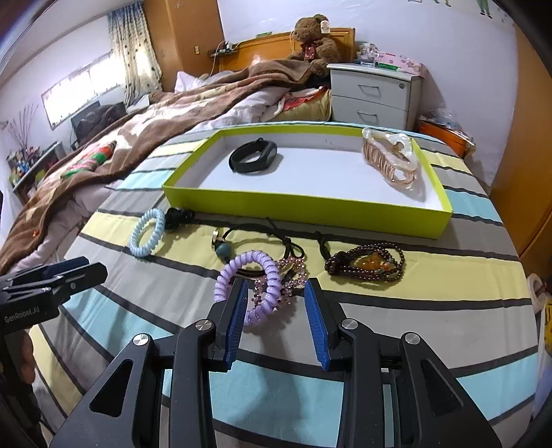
> So how far away from us is point (164,87) in this picture (cm)?
189.2 cm
> Which of point (326,221) and point (364,208) is at the greater distance from the camera?
Point (326,221)
> what is distance of point (242,306) to the camera
Report lengths in cm.
9.8 cm
> How much further away from here is point (197,66) than point (182,104) (cm)?
42.6 cm
> Depth to point (358,175), please. Report lengths in cm.
22.1 cm
> Between point (182,104) and point (326,221), what's the distance (cm)?
138.2 cm
